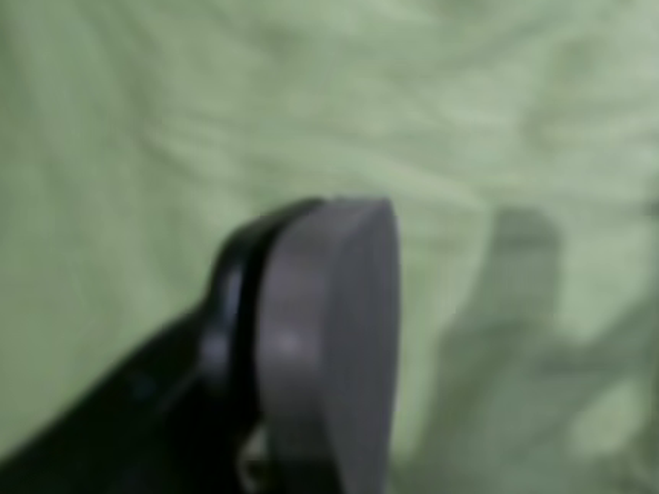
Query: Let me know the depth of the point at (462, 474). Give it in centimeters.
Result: 20.5
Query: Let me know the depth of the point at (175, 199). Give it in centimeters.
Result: 24.2
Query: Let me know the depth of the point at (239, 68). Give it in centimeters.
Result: 24.6
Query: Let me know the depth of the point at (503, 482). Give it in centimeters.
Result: 20.2
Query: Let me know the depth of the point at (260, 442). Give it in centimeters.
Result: 8.8
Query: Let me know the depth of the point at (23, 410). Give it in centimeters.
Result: 23.9
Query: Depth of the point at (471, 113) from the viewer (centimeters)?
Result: 22.6
